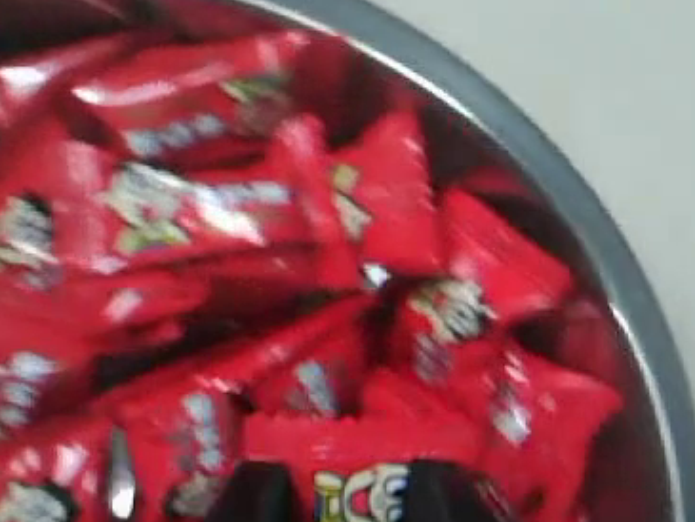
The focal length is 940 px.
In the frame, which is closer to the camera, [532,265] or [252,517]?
[252,517]

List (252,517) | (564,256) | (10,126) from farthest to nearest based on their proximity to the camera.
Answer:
(564,256) → (10,126) → (252,517)

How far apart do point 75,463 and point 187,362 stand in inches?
0.99

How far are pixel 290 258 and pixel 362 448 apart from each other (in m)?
0.048

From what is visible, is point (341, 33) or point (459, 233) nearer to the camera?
point (341, 33)

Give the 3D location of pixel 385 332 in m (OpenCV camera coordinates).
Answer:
(0.007, 0.013, 0.175)

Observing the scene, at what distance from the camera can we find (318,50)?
0.469 ft

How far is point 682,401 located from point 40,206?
0.114 metres

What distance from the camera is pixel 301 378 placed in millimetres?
164

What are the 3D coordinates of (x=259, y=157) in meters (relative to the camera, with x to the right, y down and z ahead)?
(-0.014, -0.017, 0.154)

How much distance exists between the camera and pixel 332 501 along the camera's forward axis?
4.30 inches

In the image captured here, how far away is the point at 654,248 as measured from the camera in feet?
0.678

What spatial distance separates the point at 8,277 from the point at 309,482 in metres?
0.062

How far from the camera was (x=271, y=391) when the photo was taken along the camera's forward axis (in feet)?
0.540

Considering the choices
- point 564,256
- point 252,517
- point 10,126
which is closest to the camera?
point 252,517

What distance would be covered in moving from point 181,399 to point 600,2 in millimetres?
118

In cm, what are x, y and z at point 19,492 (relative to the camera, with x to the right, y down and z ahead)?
(-5.2, 3.7, 15.0)

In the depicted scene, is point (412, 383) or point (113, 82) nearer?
point (113, 82)

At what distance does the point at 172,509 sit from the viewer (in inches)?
6.55

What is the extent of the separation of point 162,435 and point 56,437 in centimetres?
1.8

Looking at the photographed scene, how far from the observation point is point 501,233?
160 millimetres

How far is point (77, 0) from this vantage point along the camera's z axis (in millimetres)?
142

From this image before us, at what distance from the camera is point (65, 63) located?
0.145 m
